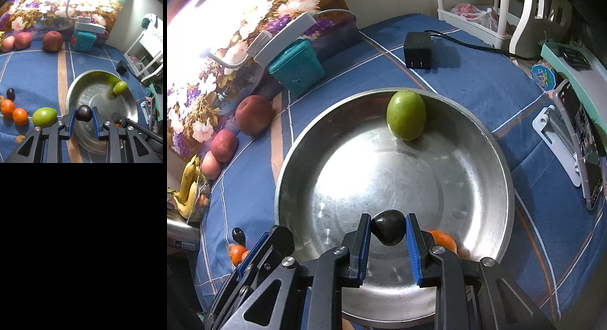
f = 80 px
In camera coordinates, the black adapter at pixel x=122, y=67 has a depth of 29.8 cm.
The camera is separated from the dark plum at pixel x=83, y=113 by 11.0 cm.
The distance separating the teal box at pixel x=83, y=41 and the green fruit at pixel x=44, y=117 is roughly 27.2 cm.
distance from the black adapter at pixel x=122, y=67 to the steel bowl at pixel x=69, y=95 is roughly 26.3 cm
